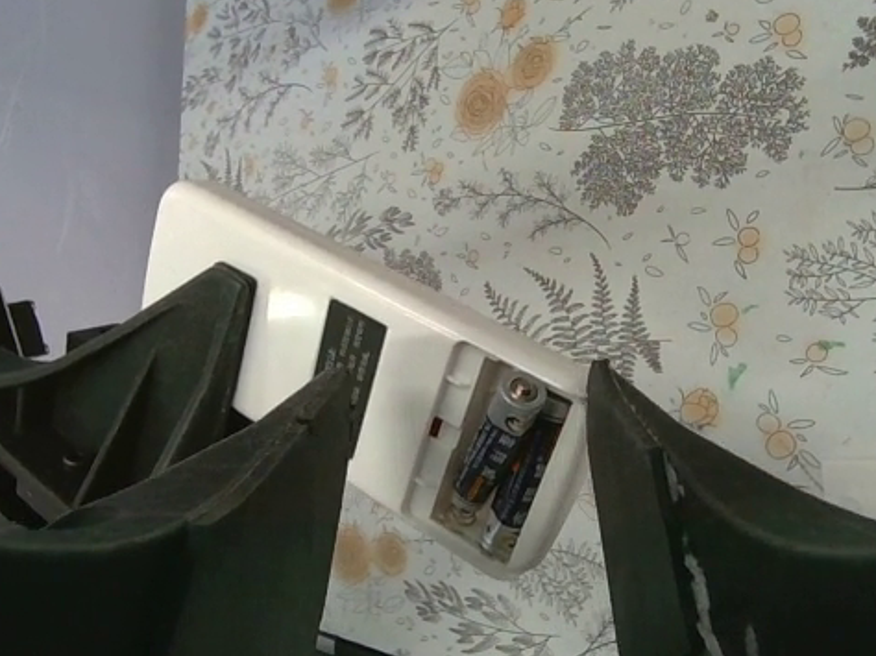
Measured from the fingertips, the battery at [518, 398] is 13 millimeters away.
The lateral offset of the dark label at [353, 337] from the gripper fingertips is 27 millimeters to the left.
Moving straight along its axis, the tool tip reaches the level of the dark label at [353, 337] after 20 millimeters.
